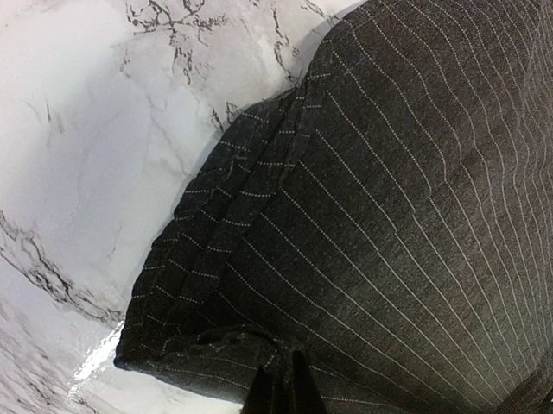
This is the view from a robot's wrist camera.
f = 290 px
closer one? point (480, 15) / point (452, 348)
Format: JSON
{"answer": "point (480, 15)"}
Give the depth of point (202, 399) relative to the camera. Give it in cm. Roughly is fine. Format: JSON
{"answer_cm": 13}
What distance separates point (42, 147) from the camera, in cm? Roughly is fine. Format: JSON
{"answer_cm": 9}
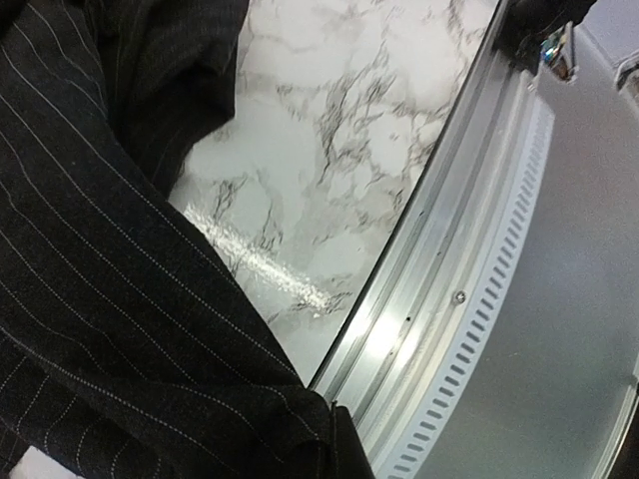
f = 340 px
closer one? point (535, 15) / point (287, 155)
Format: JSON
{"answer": "point (287, 155)"}
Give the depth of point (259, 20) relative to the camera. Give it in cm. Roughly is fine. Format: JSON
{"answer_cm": 24}
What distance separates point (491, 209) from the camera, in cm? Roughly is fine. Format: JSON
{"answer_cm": 28}
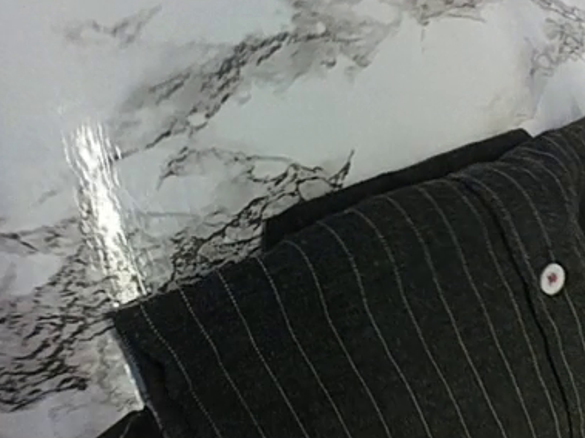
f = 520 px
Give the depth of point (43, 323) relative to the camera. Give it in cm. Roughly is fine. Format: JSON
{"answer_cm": 14}
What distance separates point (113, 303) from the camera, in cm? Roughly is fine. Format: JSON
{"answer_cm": 15}
